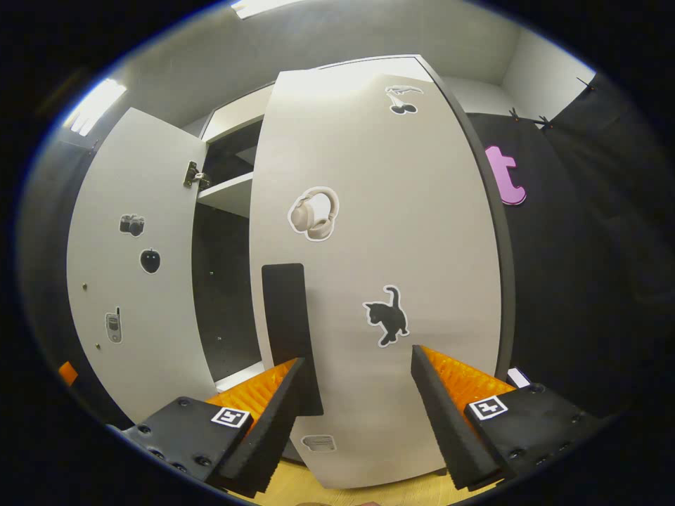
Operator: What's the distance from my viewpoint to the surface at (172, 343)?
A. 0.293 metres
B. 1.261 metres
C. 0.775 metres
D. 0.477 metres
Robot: A. 0.293 metres
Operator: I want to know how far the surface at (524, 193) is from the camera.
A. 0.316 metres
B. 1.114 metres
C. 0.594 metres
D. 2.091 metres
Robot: C. 0.594 metres
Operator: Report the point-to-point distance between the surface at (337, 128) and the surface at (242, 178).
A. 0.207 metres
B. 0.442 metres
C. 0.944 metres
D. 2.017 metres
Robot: A. 0.207 metres
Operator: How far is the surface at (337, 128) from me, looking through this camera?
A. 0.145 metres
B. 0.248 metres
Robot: B. 0.248 metres
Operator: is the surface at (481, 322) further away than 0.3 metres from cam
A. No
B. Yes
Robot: A. No
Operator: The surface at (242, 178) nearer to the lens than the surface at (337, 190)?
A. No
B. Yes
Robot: A. No
